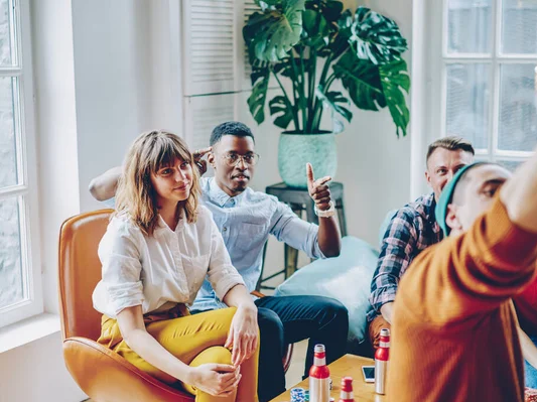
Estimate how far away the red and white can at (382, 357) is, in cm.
226.2
